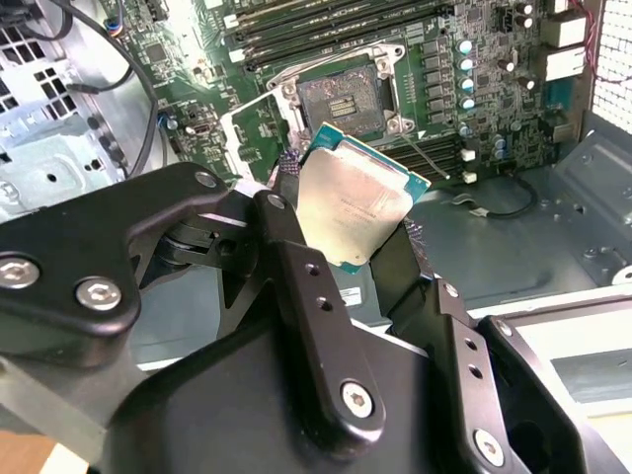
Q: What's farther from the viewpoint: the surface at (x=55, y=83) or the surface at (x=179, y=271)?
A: The surface at (x=55, y=83).
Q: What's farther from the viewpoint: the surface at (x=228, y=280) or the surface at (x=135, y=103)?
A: The surface at (x=135, y=103).
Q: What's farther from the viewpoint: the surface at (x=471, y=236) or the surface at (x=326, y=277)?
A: The surface at (x=471, y=236).
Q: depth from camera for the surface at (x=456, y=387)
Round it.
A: 8 centimetres.
